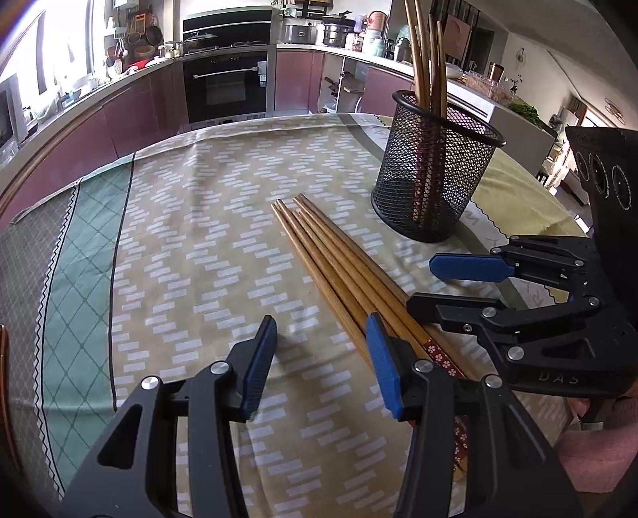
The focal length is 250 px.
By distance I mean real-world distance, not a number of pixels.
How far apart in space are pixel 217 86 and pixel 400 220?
2.296 metres

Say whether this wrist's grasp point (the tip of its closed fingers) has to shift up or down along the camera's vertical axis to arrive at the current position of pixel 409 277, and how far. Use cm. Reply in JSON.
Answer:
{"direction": "up", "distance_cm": 2.2}

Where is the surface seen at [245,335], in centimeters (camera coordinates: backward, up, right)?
(-12.3, -4.2, -4.1)

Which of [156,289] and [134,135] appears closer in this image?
[156,289]

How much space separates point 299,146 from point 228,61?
2122 millimetres

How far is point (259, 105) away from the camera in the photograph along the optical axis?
6.348 ft

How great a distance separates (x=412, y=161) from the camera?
147mm

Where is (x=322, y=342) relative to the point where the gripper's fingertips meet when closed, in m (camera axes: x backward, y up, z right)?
(0.004, -0.010, 0.001)

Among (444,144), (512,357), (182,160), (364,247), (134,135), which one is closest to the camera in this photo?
(512,357)

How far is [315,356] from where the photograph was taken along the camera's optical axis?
0.121 metres

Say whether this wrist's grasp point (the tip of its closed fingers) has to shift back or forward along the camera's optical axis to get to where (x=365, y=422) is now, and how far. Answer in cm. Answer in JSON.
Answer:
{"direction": "back", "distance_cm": 3.1}

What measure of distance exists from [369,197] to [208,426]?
203 millimetres

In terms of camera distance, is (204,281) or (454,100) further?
(454,100)

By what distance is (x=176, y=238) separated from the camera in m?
0.158

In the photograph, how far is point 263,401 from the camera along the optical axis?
0.334 feet

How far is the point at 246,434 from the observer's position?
9.0cm

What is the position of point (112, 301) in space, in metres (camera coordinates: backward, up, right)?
(-0.119, -0.029, -0.140)

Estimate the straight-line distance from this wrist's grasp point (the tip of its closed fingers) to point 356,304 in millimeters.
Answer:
24

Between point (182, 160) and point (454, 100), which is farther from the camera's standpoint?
point (454, 100)

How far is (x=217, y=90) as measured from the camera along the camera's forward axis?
1.665 metres

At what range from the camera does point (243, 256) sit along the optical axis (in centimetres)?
15.6

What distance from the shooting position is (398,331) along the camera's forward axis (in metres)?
0.127

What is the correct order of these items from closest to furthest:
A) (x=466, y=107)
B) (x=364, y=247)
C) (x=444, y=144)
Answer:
1. (x=444, y=144)
2. (x=364, y=247)
3. (x=466, y=107)

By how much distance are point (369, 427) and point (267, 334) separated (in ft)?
0.226

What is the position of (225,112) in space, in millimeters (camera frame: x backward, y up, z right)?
(-1877, 1355, -883)

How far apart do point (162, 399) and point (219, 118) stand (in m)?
2.446

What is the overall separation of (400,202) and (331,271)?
0.075 meters
